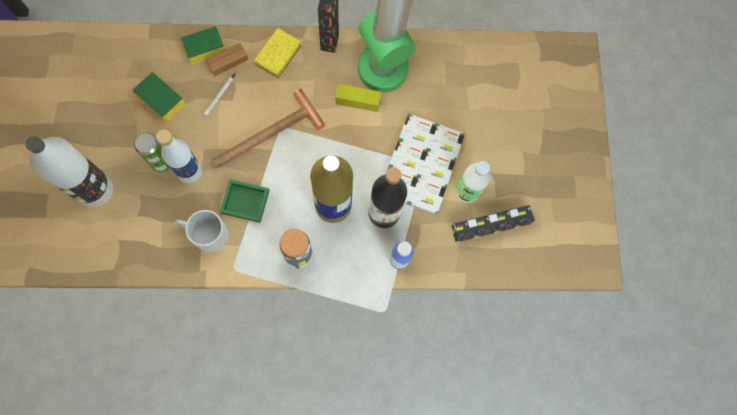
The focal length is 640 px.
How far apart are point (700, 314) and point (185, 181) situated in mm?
1983

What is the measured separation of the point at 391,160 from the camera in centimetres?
155.3

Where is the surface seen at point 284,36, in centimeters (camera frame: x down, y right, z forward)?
(-43.1, -21.3, 161.5)

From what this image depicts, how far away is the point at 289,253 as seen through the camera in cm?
135.5

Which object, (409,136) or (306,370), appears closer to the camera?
(409,136)

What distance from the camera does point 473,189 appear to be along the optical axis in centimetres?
144.1

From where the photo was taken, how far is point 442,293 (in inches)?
95.07

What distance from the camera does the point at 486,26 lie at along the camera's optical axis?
106.84 inches

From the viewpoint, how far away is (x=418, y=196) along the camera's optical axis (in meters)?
1.533

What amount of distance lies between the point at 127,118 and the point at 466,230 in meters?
0.869

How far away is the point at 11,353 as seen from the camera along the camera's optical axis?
2.299 meters

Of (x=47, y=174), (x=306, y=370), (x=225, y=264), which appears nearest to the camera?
(x=47, y=174)

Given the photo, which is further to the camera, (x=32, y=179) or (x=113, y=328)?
(x=113, y=328)

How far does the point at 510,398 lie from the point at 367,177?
1.205 metres

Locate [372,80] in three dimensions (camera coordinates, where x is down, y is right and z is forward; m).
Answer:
(-0.315, 0.009, 1.583)

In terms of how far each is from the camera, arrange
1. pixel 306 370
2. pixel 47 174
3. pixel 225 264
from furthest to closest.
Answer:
pixel 306 370
pixel 225 264
pixel 47 174

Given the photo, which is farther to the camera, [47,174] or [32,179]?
[32,179]

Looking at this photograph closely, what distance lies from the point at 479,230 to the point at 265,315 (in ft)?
3.743

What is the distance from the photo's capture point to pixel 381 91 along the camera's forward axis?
1605mm

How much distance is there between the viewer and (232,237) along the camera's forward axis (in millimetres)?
1503

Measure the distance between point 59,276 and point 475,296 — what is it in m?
1.476

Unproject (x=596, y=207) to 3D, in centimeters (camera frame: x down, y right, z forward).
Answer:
(0.1, 55.6, 155.7)

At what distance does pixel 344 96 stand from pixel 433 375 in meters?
1.212
